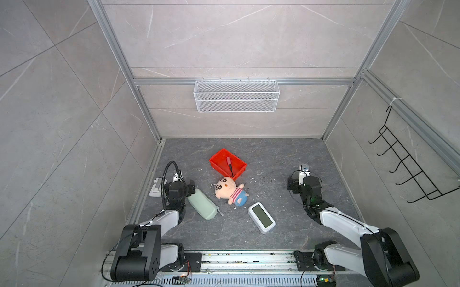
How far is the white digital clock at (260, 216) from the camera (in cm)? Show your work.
True size ≈ 15.1 cm
Endpoints: (251, 203), (270, 230)
Size in pixels = √((270 - 251)² + (230 - 203)²) = 33 px
Focal length ≈ 170 px
Distance from the camera = focal length · true size / size in pixels = 170 · 15.1 / 33 = 77.8 cm
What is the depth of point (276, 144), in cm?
119.7
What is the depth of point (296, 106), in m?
1.083
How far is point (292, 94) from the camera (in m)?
1.011
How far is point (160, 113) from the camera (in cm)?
111.0
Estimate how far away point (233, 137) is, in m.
1.257
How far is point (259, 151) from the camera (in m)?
1.163
